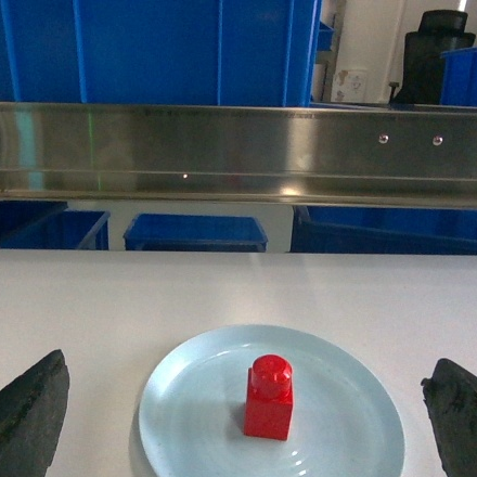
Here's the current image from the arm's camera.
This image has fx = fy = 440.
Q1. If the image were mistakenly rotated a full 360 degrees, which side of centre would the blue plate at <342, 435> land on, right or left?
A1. Right

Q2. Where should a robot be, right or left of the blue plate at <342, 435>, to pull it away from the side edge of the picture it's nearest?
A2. Left

